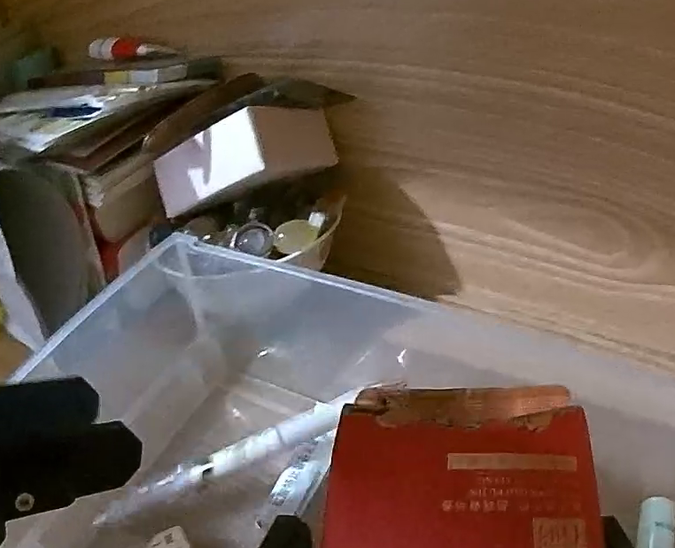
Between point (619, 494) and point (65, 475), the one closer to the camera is point (65, 475).
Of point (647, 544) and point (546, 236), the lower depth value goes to point (647, 544).
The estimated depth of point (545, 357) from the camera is 173 mm.
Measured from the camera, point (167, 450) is 241 mm away.
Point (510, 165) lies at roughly 265 mm from the camera.
